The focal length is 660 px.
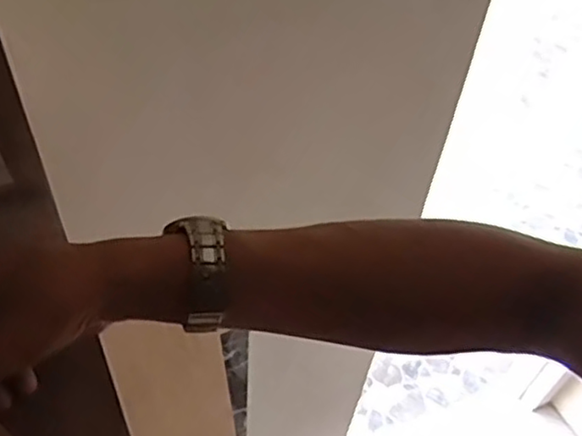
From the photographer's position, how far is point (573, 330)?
36.7 cm

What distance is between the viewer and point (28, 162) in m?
0.445

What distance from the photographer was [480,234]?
392 mm

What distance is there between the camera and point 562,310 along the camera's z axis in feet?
1.216

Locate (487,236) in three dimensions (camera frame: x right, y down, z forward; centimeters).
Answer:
(11.0, 1.1, 39.1)

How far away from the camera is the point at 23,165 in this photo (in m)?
0.445

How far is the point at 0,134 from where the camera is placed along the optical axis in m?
0.420

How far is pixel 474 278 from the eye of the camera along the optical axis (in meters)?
0.382

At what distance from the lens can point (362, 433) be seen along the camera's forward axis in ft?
6.792

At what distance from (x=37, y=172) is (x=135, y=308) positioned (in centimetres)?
16.1

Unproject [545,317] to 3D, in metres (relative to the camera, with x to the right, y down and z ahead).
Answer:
(0.137, 0.054, 0.378)

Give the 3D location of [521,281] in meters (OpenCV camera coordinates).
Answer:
(0.125, 0.035, 0.379)

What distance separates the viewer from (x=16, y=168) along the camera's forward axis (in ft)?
1.454
